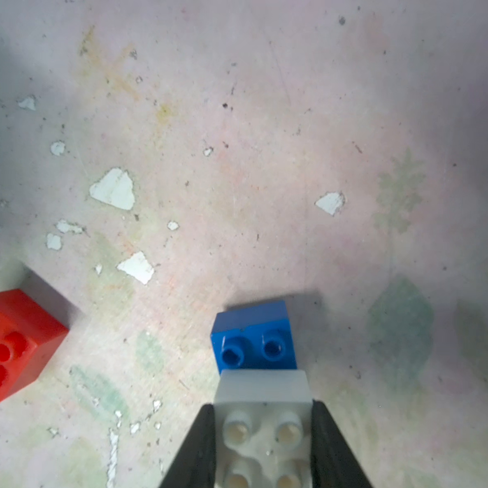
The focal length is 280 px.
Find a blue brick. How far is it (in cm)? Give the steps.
Position in the image: (250, 333)
Edges: (212, 347), (291, 334)
Span in pixels = √((291 - 212)² + (347 - 334)²) = 80 px
Real span ≈ 3.1 cm
Depth = focal length · real span / span in pixels = 280 · 3.1 / 80 = 10.8 cm
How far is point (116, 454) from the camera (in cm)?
13.9
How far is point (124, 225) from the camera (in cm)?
13.3
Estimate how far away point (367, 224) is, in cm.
13.0
